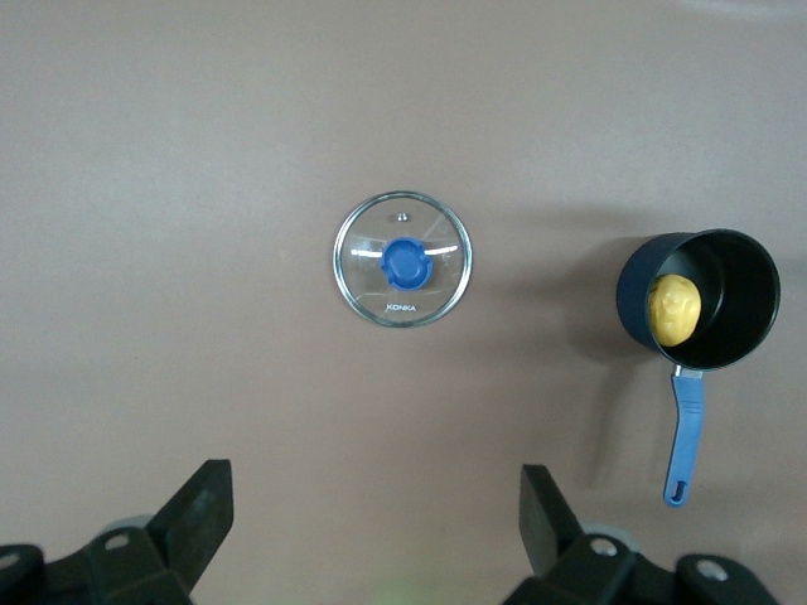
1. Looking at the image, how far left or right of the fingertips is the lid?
0.3 cm right.
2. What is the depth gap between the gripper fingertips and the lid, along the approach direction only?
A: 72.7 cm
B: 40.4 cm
B
